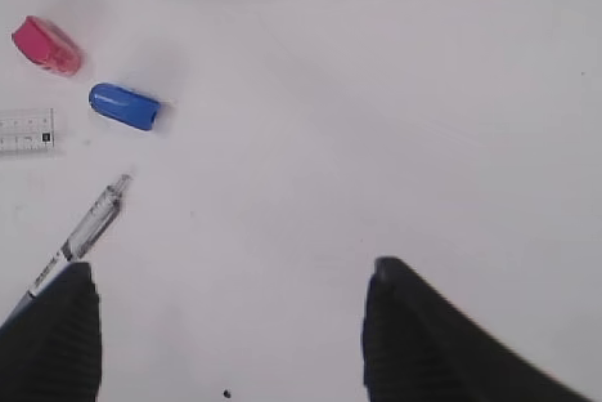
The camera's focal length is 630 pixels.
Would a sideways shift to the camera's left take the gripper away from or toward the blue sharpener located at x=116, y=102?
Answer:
toward
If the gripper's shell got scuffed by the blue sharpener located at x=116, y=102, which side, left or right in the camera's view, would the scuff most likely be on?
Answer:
left
